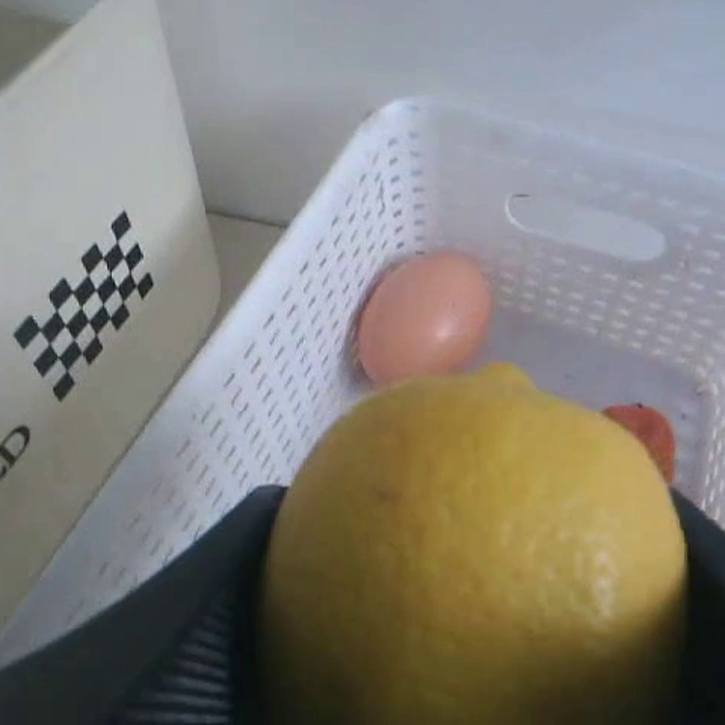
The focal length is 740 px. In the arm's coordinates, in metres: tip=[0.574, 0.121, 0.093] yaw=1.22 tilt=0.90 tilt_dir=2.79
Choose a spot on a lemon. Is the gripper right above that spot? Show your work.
Lemon: pixel (479, 514)
Where the gripper would land: (470, 543)
Offset right in the picture: about -0.001 m
Offset up in the picture: about -0.008 m, ignoring height (the point only appears above the landing spot because of the viewpoint)
Picture right, in the arm's axes = (cos(yaw), sin(yaw)) = (cos(1.22), sin(1.22)) = (0.344, 0.939)
Picture up, in the arm's axes = (-sin(yaw), cos(yaw)) = (-0.939, 0.344)
Move = offset right * picture right + offset up * picture up = -0.001 * (0.344, 0.939) + (-0.008) * (-0.939, 0.344) = (0.007, -0.004) m
Goal = tip + move = (0.574, 0.121) + (0.007, -0.004) = (0.581, 0.117) m
Length of the move = sqrt(0.007^2 + (-0.004)^2) = 0.008 m
Lined up (within 0.02 m)? 0.008 < 0.02, so yes
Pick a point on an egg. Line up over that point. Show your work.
Egg: pixel (423, 313)
Where the gripper would land: (470, 543)
Offset right in the picture: about -0.012 m
Offset up in the picture: about 0.103 m
Picture right, in the arm's axes = (cos(yaw), sin(yaw)) = (cos(1.22), sin(1.22)) = (0.344, 0.939)
Picture up, in the arm's axes = (-sin(yaw), cos(yaw)) = (-0.939, 0.344)
Move = offset right * picture right + offset up * picture up = -0.012 * (0.344, 0.939) + 0.103 * (-0.939, 0.344) = (-0.101, 0.024) m
Goal = tip + move = (0.574, 0.121) + (-0.101, 0.024) = (0.473, 0.145) m
Length of the move = sqrt((-0.101)^2 + 0.024^2) = 0.104 m
Lined up to begin with (within 0.02 m)? 0.104 >= 0.02, so no
